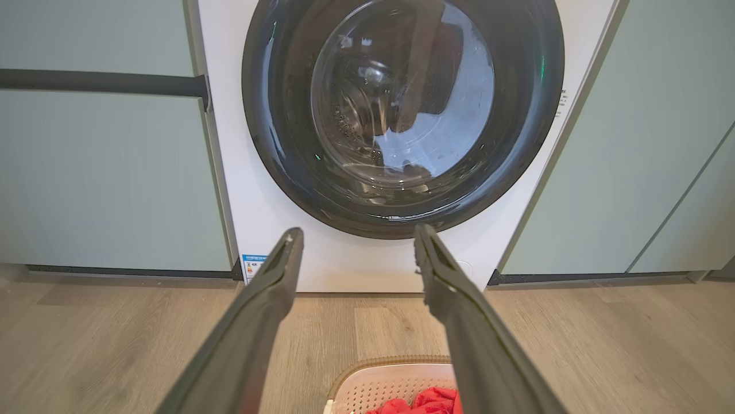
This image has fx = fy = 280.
The camera depth at point (97,123) is 43.9 centimeters.
The distance from the camera to point (496,212) is 59.1 centimeters.
The picture puts point (331,231) at a depth of 57.9 centimeters.
Comparing point (150,229) with point (532,106), the object at greater depth is point (150,229).
Judging by eye, point (204,87) is 42.4 centimeters from the camera.
The direct distance between point (97,123) and point (204,87) works out to 19.5 centimeters.
In the real scene, point (331,231) and point (221,157) are separated by 24.7 centimeters, point to point.
The z-distance from the camera to point (221,157) is 48.9 centimeters.
